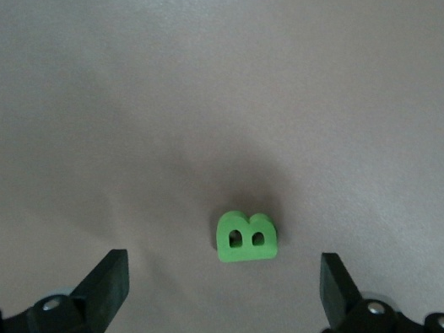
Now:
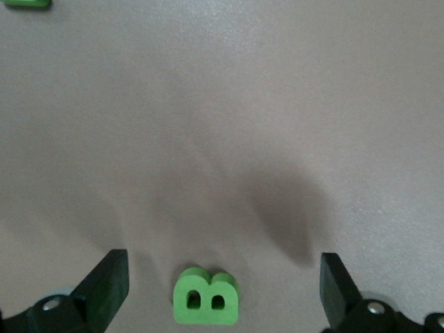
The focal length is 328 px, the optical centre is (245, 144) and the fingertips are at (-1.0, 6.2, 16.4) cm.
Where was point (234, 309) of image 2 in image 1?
[273, 244]
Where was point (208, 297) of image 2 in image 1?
[249, 234]
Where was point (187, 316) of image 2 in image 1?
[231, 255]
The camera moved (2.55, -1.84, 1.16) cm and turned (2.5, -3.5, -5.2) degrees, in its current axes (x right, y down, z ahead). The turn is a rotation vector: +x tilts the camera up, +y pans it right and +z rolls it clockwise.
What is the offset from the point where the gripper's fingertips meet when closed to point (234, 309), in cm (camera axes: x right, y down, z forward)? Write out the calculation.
Match in image 1: (273, 244)
Lens distortion: small
Without the rotation = (273, 244) rotated by (-2.5, 3.5, 5.2) degrees = (284, 264)
Disparity in x = 284 - 234 = 50 px
Pixels from centre = 284 - 245 = 39 px
Depth = (focal length * move right - pixels from centre * move ahead) / disparity = (328 * 2.55 - 39 * 1.16) / 50 = (836.4 - 45.24) / 50 = 791.16 / 50 = 15.8 cm
Right of the camera = (x - centre x) * depth / focal length = (234 - 245) * 15.8 / 328 = -0.5 cm
Down from the camera = (y - centre y) * depth / focal length = (309 - 144) * 15.8 / 328 = 7.9 cm
Offset = (right, down, depth) - fingertips = (-0.5, 7.9, 15.8) - (-1.0, 6.2, 16.4) = (0.5, 1.7, -0.6) cm
Between the fingers? maybe
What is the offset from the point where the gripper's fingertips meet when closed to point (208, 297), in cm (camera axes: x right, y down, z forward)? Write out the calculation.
Match in image 1: (249, 234)
Lens distortion: small
Without the rotation = (249, 234) rotated by (-2.5, 3.5, 5.2) degrees = (260, 251)
Disparity in x = 260 - 208 = 52 px
Pixels from centre = 260 - 245 = 15 px
Depth = (focal length * move right - pixels from centre * move ahead) / disparity = (328 * 2.55 - 15 * 1.16) / 52 = (836.4 - 17.4) / 52 = 819 / 52 = 15.8 cm
Right of the camera = (x - centre x) * depth / focal length = (208 - 245) * 15.8 / 328 = -1.8 cm
Down from the camera = (y - centre y) * depth / focal length = (297 - 144) * 15.8 / 328 = 7.4 cm
Offset = (right, down, depth) - fingertips = (-1.8, 7.4, 15.8) - (-1.0, 6.2, 16.4) = (-0.8, 1.2, -0.6) cm
Between the fingers? maybe
